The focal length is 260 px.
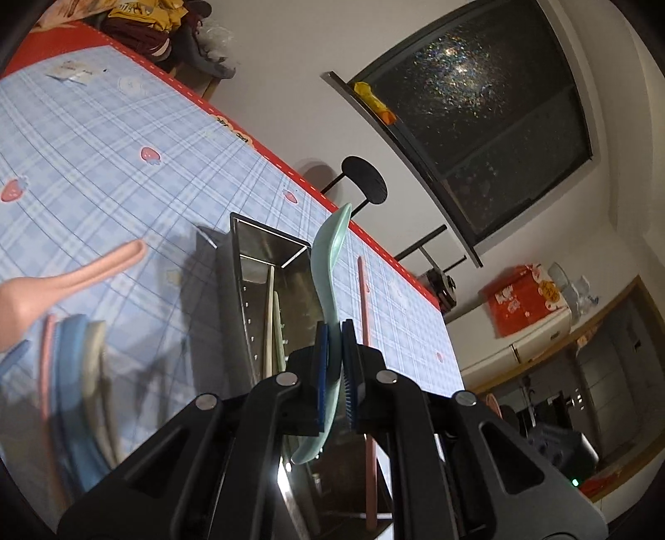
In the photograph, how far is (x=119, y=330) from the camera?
0.381 feet

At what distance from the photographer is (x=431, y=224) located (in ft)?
4.684

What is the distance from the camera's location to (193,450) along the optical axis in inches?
1.69

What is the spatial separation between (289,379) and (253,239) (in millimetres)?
176

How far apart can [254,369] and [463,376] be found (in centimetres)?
186.0

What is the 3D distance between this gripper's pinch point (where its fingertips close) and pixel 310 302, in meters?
0.117

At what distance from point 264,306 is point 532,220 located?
6.326ft

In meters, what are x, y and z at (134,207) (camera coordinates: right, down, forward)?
(-0.169, -0.050, 0.165)

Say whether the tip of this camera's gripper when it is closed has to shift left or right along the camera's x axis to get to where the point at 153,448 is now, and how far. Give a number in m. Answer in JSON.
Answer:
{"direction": "left", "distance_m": 0.045}

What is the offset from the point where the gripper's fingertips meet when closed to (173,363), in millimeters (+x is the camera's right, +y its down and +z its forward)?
(-105, 29, 6)

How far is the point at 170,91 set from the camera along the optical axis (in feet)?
0.909

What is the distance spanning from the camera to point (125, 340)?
0.117 metres

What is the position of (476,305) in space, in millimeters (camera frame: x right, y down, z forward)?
(1227, 329, 1929)

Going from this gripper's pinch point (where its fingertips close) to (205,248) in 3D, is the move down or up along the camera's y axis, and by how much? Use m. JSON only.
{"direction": "up", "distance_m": 0.051}

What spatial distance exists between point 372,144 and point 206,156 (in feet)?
3.258

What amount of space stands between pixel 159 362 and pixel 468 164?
162.6cm

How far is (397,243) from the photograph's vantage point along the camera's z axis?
59.83 inches

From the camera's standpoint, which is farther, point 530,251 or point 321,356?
point 530,251

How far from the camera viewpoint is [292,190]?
0.410 metres

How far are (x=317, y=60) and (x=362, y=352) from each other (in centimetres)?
115.9

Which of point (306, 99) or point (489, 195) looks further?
point (489, 195)

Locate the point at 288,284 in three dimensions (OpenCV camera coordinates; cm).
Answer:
(-4.7, 1.9, 27.0)

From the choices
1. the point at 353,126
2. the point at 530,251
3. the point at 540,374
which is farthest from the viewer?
the point at 540,374

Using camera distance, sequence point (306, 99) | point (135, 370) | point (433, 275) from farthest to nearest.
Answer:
point (433, 275), point (306, 99), point (135, 370)

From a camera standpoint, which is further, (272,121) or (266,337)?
(272,121)

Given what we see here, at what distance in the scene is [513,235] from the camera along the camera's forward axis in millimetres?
1498

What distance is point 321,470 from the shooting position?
0.164 m
